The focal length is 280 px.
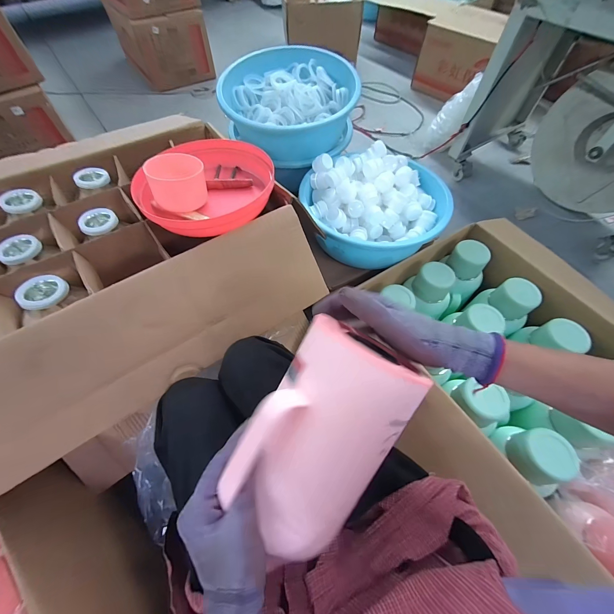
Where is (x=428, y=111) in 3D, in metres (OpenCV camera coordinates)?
(0.677, -1.093, 1.571)

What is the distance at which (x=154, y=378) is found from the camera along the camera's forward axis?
1.427 ft

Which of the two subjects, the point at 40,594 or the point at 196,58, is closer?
the point at 40,594

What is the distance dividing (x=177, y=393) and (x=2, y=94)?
57.05 inches

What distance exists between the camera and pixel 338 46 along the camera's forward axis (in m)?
1.66

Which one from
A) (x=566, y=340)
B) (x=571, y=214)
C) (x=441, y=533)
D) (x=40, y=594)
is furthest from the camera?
(x=571, y=214)

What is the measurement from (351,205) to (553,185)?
1.03 m

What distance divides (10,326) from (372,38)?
8.739 feet

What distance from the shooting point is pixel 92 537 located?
20.42 inches

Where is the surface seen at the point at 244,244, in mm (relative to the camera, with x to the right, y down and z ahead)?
(-105, -105, 472)

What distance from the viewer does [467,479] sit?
480 mm

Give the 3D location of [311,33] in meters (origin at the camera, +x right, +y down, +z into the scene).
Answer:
(0.027, -1.595, 1.637)

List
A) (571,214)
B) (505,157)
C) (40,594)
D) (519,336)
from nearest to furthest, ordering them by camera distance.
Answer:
1. (40,594)
2. (519,336)
3. (571,214)
4. (505,157)

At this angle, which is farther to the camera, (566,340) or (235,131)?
(235,131)

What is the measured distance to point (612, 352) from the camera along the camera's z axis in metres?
0.62

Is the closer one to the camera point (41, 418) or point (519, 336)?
point (41, 418)

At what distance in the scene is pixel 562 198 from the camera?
1157 mm

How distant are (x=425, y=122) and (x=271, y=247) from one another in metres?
1.52

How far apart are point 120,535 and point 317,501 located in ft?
1.85

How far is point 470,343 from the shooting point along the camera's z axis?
0.26 meters

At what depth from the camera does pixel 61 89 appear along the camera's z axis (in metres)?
1.66

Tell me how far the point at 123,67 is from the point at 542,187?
2.58 meters

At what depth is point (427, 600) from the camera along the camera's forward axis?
24.2cm
